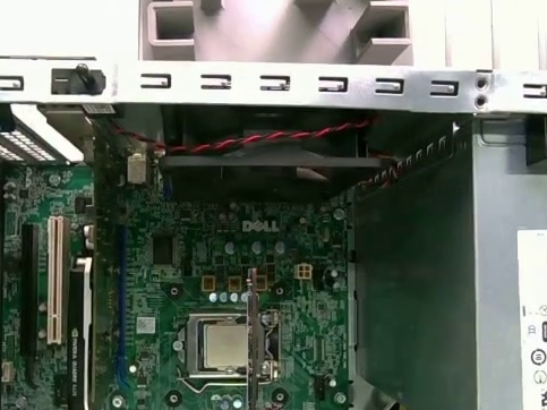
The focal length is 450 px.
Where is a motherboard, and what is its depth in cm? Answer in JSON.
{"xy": [126, 340], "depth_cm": 31.6}
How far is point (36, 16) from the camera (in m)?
0.332
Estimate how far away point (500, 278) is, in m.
0.185
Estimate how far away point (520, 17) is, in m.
0.350
